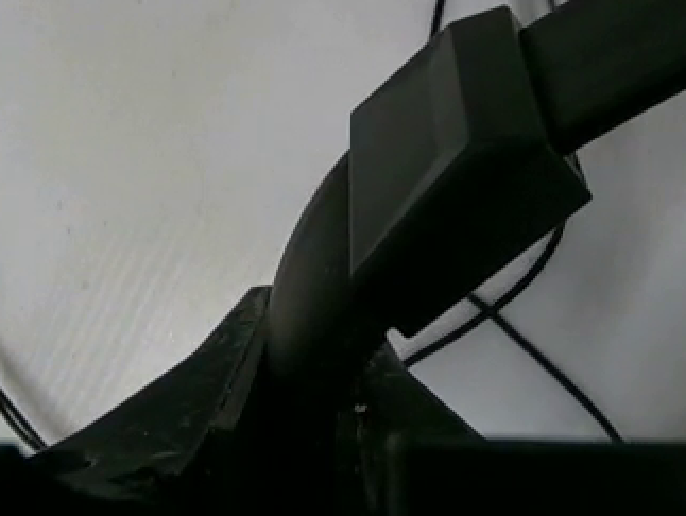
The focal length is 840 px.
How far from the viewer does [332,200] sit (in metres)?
0.10

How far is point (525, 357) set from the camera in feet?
1.01

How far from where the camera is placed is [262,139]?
316 millimetres

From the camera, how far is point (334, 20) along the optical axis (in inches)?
12.47

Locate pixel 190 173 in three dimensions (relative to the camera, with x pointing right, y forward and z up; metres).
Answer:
(-0.058, 0.317, 0.033)

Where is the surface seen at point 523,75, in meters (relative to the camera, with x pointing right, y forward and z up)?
(0.018, 0.082, 0.018)

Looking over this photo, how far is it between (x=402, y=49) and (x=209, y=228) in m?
0.10

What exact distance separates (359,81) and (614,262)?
0.12 metres

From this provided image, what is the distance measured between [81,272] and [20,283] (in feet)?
0.08

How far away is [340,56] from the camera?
31.6 cm

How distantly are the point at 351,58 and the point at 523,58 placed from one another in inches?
9.37

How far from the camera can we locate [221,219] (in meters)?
0.32

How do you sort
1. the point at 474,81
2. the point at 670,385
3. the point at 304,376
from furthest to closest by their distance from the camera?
the point at 670,385
the point at 304,376
the point at 474,81

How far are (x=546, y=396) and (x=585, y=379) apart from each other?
0.050ft

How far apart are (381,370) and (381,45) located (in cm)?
22.7

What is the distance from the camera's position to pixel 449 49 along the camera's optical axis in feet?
0.29

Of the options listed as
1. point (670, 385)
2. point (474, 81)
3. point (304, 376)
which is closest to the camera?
point (474, 81)

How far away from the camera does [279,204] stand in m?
0.32

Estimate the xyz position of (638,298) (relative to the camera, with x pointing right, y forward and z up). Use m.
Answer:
(0.108, 0.306, -0.015)

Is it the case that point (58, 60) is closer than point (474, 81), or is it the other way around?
point (474, 81)

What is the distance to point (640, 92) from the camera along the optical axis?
0.253 feet

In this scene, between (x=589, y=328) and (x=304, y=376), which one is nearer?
(x=304, y=376)

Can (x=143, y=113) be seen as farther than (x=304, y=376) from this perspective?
Yes
